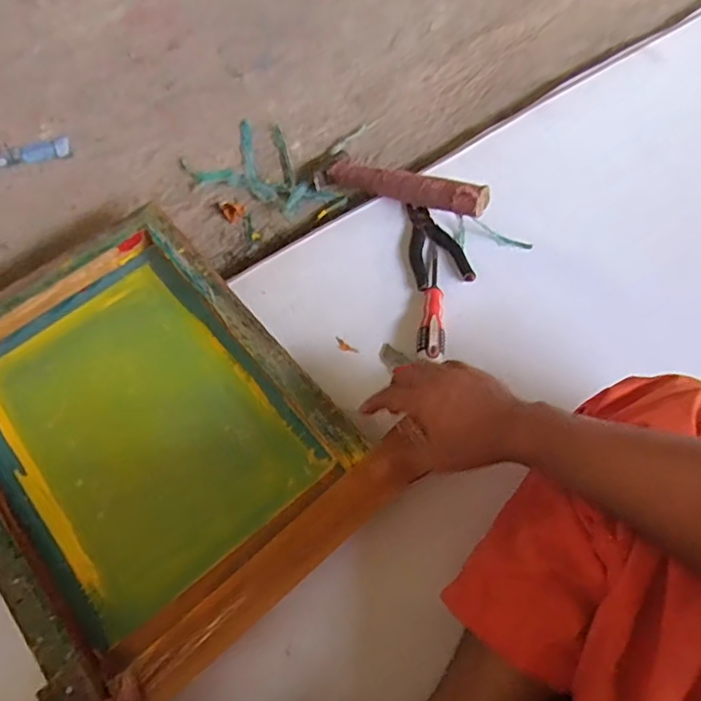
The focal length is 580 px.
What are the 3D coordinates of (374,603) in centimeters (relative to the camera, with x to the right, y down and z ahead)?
(2.4, 25.4, 58.5)

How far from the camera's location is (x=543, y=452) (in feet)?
1.545

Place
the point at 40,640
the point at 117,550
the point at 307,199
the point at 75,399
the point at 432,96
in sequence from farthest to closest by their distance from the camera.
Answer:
the point at 432,96
the point at 307,199
the point at 75,399
the point at 117,550
the point at 40,640

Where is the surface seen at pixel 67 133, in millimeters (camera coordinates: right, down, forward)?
(-422, -323, 866)

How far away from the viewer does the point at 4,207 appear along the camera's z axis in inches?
31.66

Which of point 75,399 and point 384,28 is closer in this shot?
point 75,399

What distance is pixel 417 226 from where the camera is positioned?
760 millimetres

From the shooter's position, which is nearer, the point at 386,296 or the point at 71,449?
the point at 71,449

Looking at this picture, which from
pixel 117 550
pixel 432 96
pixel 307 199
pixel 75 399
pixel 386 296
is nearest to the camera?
pixel 117 550

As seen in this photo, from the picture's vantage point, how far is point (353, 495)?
0.542m

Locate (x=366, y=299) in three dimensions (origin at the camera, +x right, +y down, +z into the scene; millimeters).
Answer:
(21, -64, 731)

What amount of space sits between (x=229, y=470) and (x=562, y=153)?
2.111 feet

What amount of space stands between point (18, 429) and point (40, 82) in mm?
576

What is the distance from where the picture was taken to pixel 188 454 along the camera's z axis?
0.638m

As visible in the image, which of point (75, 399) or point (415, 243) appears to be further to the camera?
point (415, 243)

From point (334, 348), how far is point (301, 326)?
5.2cm

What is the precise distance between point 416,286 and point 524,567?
358mm

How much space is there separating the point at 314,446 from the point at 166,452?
6.47 inches

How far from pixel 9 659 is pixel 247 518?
9.49 inches

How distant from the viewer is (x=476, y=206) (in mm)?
701

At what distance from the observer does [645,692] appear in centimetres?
40.2

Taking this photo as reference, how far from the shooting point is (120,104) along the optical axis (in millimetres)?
901

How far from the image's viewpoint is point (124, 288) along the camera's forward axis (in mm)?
696
